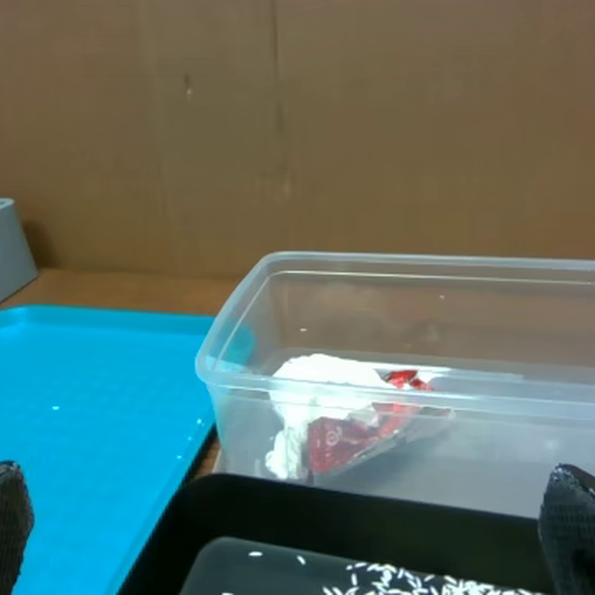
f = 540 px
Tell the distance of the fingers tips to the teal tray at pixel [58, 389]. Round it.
41 cm in a straight line.

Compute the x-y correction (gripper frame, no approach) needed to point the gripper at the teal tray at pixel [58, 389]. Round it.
Move the gripper 19 cm left and 19 cm down.

